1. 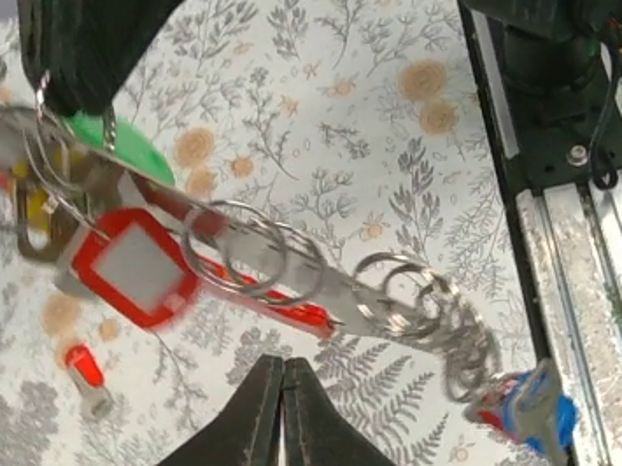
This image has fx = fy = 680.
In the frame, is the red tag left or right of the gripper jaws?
Left.
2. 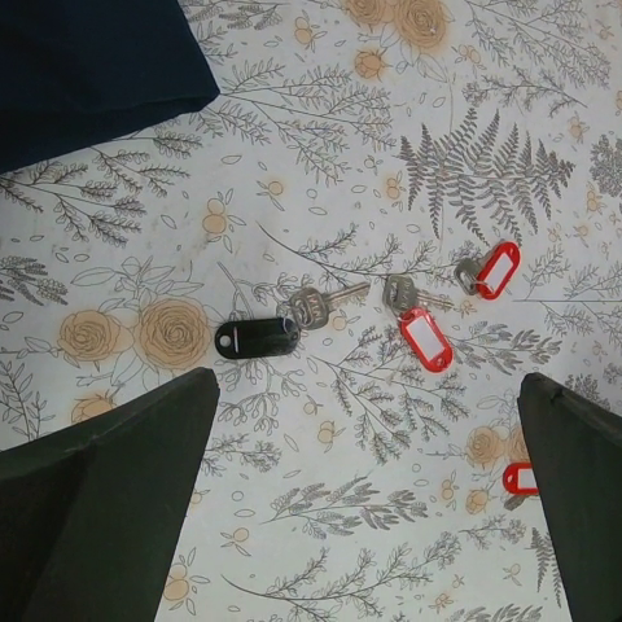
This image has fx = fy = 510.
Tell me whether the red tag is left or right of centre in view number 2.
Right.
